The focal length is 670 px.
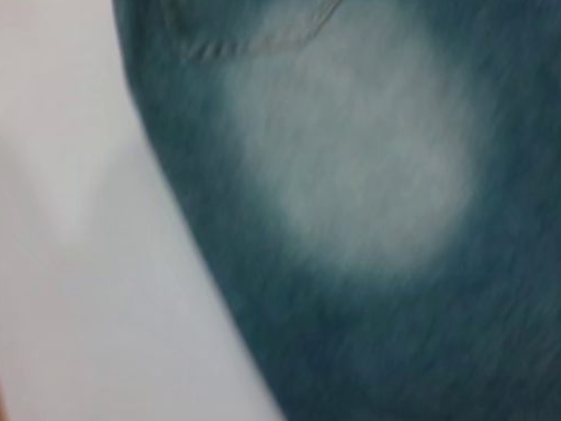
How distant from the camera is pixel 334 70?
309mm

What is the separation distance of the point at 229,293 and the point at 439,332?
0.088m

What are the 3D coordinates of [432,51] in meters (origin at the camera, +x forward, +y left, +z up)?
(0.291, -0.066, 0.068)

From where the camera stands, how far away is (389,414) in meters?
0.234

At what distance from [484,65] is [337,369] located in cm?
13.7

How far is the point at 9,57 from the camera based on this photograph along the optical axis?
16.63 inches

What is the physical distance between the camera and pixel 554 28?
267mm

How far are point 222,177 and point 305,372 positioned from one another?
0.333 ft

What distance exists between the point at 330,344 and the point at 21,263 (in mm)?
173

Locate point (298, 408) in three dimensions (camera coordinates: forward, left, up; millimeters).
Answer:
(248, -7, -73)

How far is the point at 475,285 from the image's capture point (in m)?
0.242

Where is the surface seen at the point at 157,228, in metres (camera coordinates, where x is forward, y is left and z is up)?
(0.313, 0.057, -0.009)

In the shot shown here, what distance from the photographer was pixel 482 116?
10.59 inches

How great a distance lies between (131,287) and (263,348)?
75 millimetres

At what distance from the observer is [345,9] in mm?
321

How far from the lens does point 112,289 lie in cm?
30.9

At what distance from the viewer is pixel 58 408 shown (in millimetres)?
293

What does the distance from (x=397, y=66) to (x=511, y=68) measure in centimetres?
4.8
